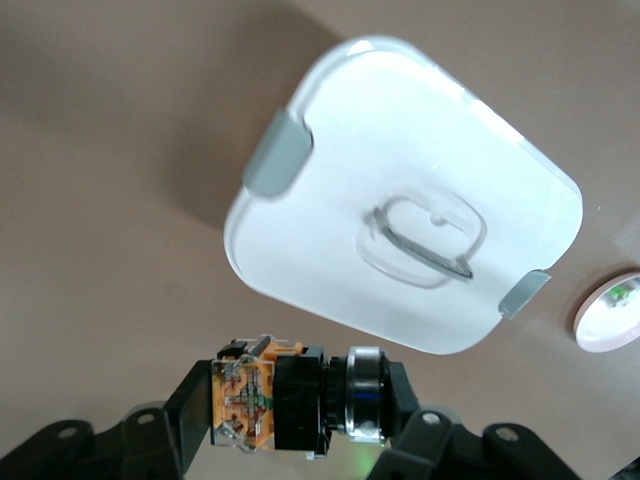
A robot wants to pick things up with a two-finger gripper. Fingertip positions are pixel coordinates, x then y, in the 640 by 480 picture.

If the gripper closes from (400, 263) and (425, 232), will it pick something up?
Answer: Yes

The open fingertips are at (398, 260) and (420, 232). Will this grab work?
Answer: Yes

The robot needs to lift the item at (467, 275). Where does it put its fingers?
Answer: [[419, 279], [449, 238]]

